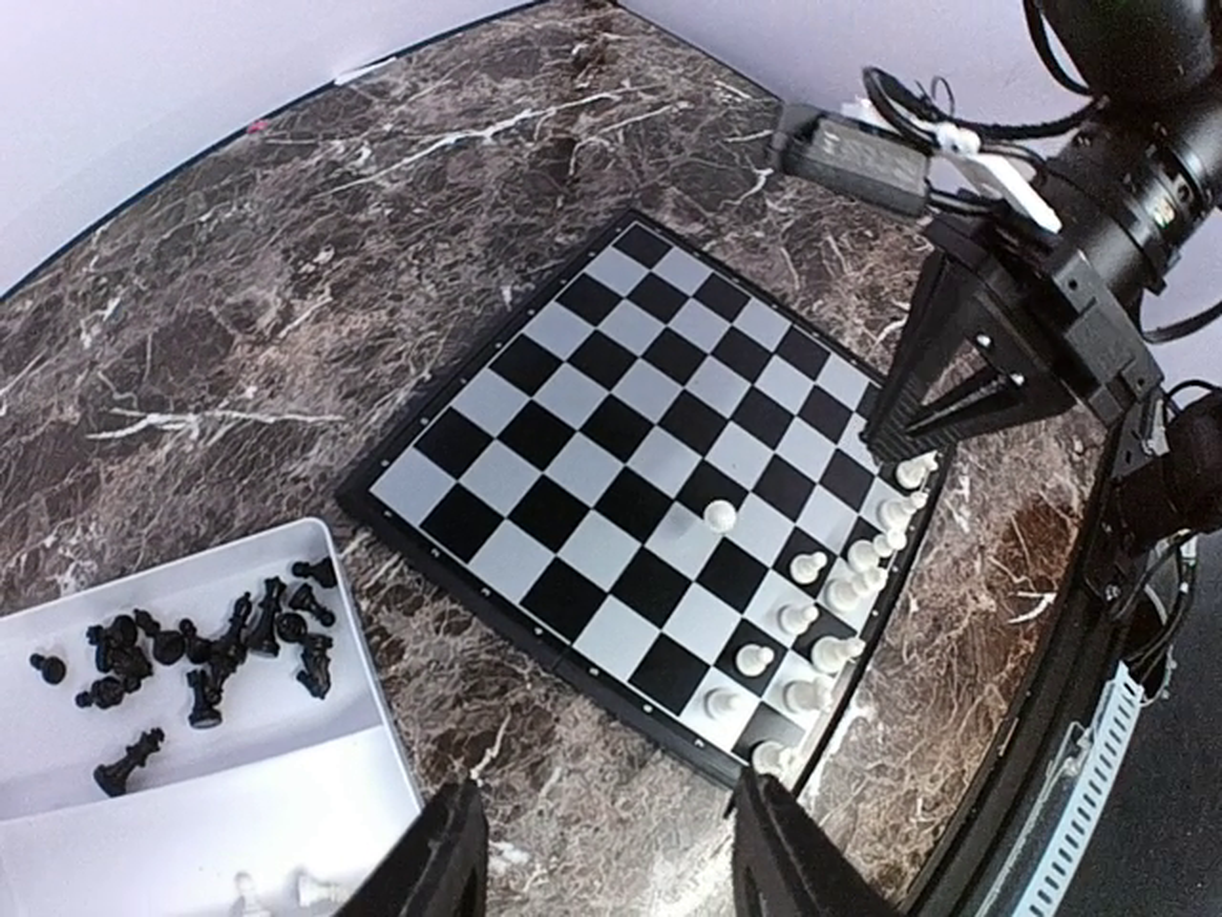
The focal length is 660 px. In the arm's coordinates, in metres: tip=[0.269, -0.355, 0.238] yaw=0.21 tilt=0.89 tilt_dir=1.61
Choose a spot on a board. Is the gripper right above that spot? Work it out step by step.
Board: at (652, 390)
Spot straight below the gripper: (514, 775)
Offset right in the image: about 0.071 m
Offset up in the image: about 0.209 m
Image right, in the arm's axes = (cos(yaw), sin(yaw)) = (cos(0.21), sin(0.21)) = (0.978, 0.208)
Image up, in the arm's axes = (-sin(yaw), cos(yaw)) = (-0.208, 0.978)
Move = offset right * image right + offset up * image up = 0.071 * (0.978, 0.208) + 0.209 * (-0.208, 0.978) = (0.026, 0.219) m
Target = tip + move = (0.269, -0.355) + (0.026, 0.219) = (0.295, -0.136) m
Length of the move = sqrt(0.026^2 + 0.219^2) = 0.221 m
Lined up (within 0.02 m)? 0.221 >= 0.02, so no
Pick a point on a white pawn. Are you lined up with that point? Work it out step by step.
White pawn: at (833, 654)
Spot straight below the gripper: (514, 775)
Offset right in the image: about 0.158 m
Offset up in the image: about 0.055 m
Image right, in the arm's axes = (cos(yaw), sin(yaw)) = (cos(0.21), sin(0.21)) = (0.978, 0.208)
Image up, in the arm's axes = (-sin(yaw), cos(yaw)) = (-0.208, 0.978)
Move = offset right * image right + offset up * image up = 0.158 * (0.978, 0.208) + 0.055 * (-0.208, 0.978) = (0.143, 0.087) m
Target = tip + move = (0.269, -0.355) + (0.143, 0.087) = (0.412, -0.268) m
Length of the move = sqrt(0.143^2 + 0.087^2) = 0.167 m
Lined up (within 0.02 m)? 0.167 >= 0.02, so no
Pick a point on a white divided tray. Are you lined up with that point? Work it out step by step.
White divided tray: at (298, 784)
Spot straight below the gripper: (514, 775)
Offset right in the image: about -0.105 m
Offset up in the image: about -0.012 m
Image right, in the arm's axes = (cos(yaw), sin(yaw)) = (cos(0.21), sin(0.21)) = (0.978, 0.208)
Image up, in the arm's axes = (-sin(yaw), cos(yaw)) = (-0.208, 0.978)
Move = offset right * image right + offset up * image up = -0.105 * (0.978, 0.208) + (-0.012) * (-0.208, 0.978) = (-0.100, -0.034) m
Target = tip + move = (0.269, -0.355) + (-0.100, -0.034) = (0.169, -0.389) m
Length of the move = sqrt((-0.100)^2 + (-0.034)^2) = 0.106 m
Lined up (within 0.02 m)? 0.106 >= 0.02, so no
